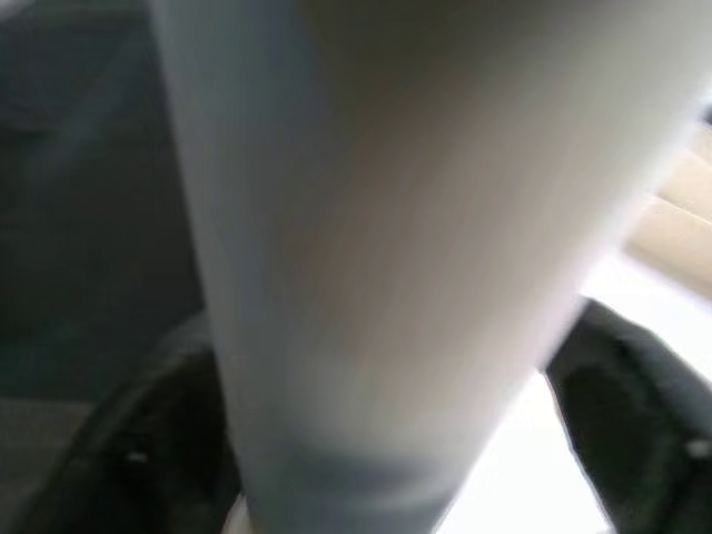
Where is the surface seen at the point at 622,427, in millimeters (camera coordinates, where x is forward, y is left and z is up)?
(67, -40, -25)

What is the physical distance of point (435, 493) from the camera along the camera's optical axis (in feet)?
0.218

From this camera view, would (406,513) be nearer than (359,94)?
No

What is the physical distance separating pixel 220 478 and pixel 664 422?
0.066m

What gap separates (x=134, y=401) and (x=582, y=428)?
0.231ft

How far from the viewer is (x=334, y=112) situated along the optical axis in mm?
45

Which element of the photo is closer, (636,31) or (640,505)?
(636,31)

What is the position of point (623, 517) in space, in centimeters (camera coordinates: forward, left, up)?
(6.7, -3.9, -3.8)

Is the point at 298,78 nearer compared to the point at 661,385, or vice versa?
the point at 298,78

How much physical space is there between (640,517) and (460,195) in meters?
0.054

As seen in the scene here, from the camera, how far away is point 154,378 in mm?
65

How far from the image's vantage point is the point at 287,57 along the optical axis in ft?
0.134

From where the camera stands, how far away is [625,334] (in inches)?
2.72

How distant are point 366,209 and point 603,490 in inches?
2.34

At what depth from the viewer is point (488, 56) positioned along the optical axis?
4.3 cm

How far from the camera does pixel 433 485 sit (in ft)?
0.213

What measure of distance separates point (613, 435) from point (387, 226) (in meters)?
0.050

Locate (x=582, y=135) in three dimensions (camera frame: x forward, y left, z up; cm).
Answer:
(4.8, -2.4, 1.3)

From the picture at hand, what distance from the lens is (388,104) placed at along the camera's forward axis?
45 mm

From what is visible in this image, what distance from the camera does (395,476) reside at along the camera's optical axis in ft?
0.200

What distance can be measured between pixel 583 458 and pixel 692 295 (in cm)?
28.2
